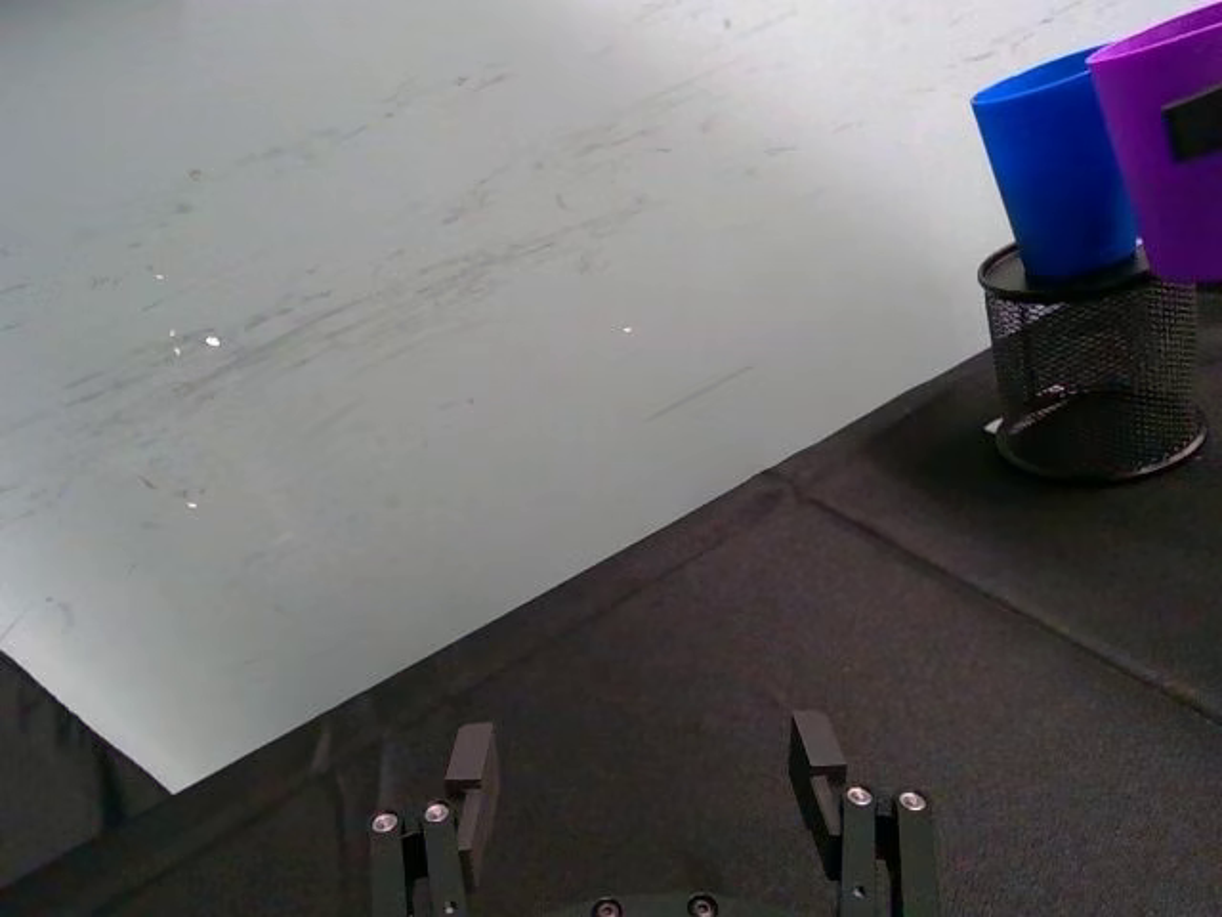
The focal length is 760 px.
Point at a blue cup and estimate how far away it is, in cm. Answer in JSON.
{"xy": [1041, 115], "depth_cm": 29.4}
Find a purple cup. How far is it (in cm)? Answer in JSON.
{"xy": [1156, 77], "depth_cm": 23.8}
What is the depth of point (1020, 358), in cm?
35.4
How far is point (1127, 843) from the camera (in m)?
0.21
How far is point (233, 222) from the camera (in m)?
0.57
